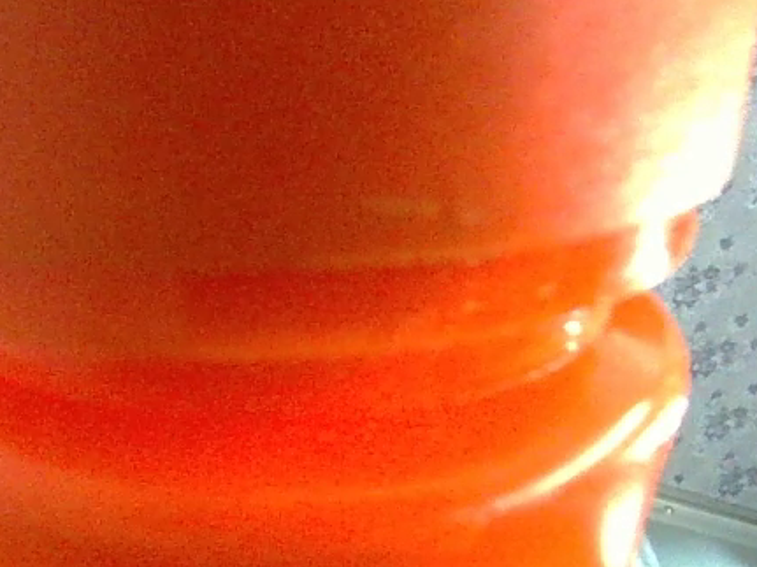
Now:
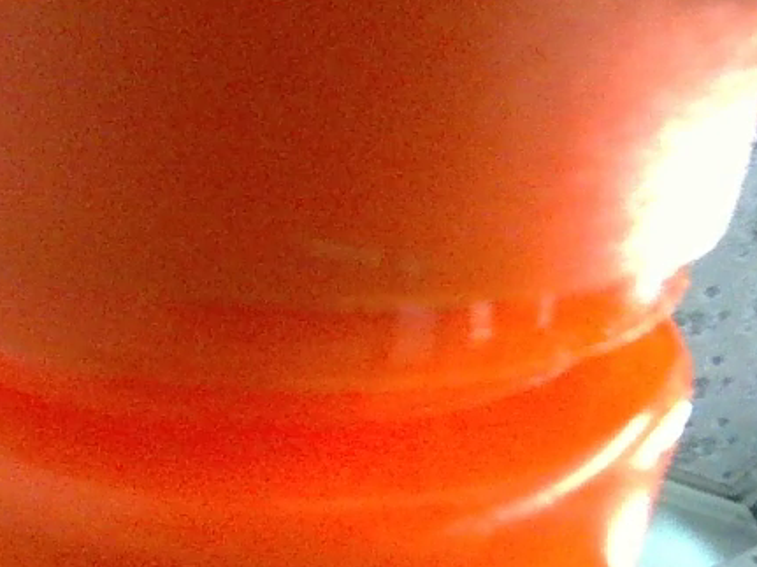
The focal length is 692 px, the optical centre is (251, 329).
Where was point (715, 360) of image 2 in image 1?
[751, 389]
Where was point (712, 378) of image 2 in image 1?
[749, 407]
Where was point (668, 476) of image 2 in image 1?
[714, 509]
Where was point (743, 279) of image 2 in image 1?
out of view
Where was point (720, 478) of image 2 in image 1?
out of view
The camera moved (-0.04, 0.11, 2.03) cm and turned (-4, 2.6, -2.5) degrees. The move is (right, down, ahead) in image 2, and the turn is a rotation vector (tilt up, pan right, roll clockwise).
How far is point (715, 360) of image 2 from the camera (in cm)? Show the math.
Match in image 1: (751, 389)
Lens distortion: too large to triangulate
Estimated depth ≈ 68.4 cm
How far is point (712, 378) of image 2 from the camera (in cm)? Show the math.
Match in image 1: (749, 407)
Lens distortion: too large to triangulate
Estimated depth ≈ 69.7 cm
